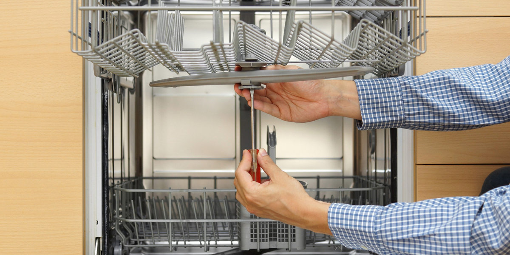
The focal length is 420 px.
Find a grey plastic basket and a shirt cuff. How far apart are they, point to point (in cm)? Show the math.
Grey plastic basket: at (267, 233), depth ≈ 81.4 cm
Shirt cuff: at (380, 103), depth ≈ 77.1 cm
Difference in the image plane ≈ 32.4 cm
Depth difference = 81.4 - 77.1 = 4.3 cm
Distance = √(difference in the image plane² + depth difference²) = √(32.4² + 4.3²) = 32.7 cm
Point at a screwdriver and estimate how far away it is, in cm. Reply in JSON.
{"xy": [253, 150], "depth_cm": 66.5}
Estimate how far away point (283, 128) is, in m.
1.012
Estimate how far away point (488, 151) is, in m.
0.766
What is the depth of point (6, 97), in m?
0.739
